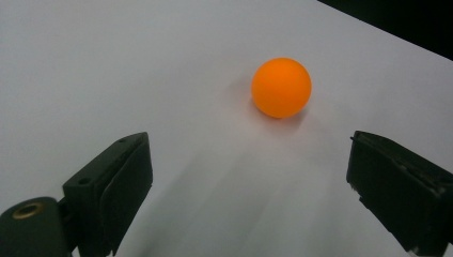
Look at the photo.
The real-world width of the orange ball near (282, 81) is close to 3.7 centimetres.
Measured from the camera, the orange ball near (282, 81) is 14.1 centimetres away.
